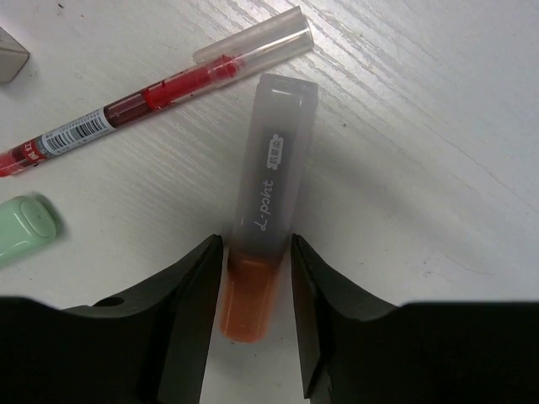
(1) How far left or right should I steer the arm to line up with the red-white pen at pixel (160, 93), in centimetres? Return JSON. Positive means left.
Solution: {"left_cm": 4}
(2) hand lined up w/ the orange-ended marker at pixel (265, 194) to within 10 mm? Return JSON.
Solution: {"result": false}
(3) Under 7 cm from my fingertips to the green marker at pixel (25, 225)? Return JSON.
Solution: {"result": false}
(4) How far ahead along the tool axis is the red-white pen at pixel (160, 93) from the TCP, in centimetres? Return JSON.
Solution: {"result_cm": 3}
